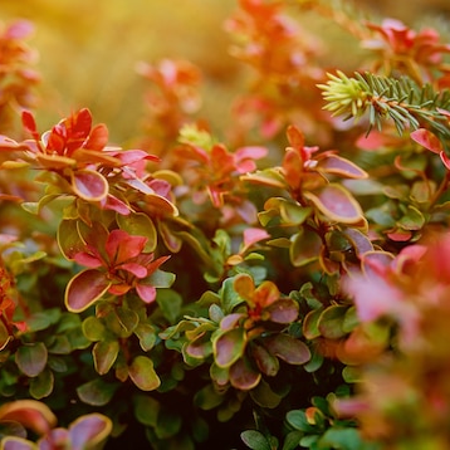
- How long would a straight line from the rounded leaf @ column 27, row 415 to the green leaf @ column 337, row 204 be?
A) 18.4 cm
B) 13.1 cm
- B
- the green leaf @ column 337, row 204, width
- 1.2 cm.
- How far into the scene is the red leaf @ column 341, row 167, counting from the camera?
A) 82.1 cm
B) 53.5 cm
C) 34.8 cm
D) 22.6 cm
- C
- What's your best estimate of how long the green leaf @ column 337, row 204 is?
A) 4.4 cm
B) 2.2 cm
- B
